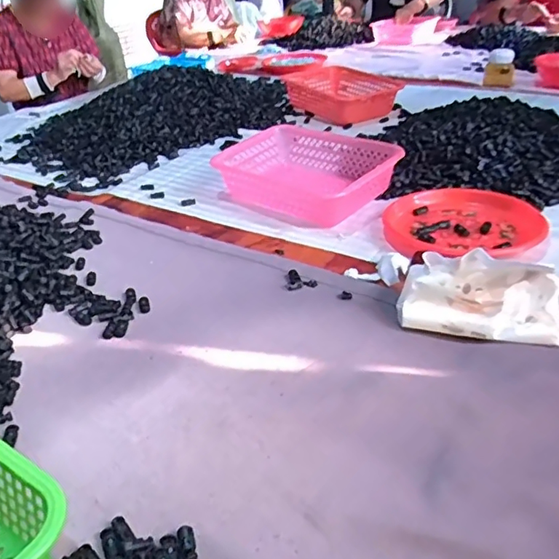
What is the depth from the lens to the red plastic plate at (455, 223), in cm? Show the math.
Opposite edges: (382, 222), (549, 224)
Actual size across the line of sight: about 26.2 cm
Apparent size = sqrt((549 - 382)^2 + (224 - 222)^2) = 167 px
Focal length: about 530 px
Distance from the camera = focal length * actual size / apparent size = 530 * 26.2 / 167 = 83.1 cm
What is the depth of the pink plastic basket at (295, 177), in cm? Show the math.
Opposite edges: (212, 158), (385, 190)
Actual size across the line of sight: about 32.3 cm
Apparent size = sqrt((385 - 212)^2 + (190 - 158)^2) = 176 px
Distance from the camera = focal length * actual size / apparent size = 530 * 32.3 / 176 = 97.3 cm
